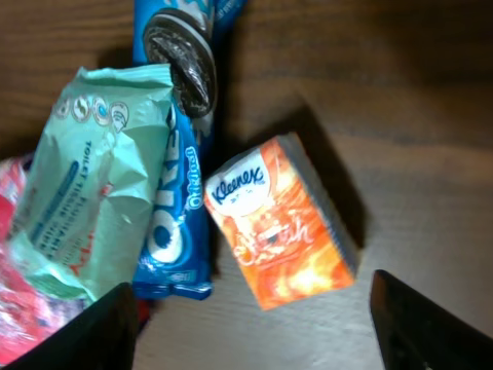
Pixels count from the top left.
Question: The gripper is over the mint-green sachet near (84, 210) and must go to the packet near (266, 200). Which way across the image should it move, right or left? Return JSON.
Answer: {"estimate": "right"}

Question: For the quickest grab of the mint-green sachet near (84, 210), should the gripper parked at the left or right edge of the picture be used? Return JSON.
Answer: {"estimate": "left"}

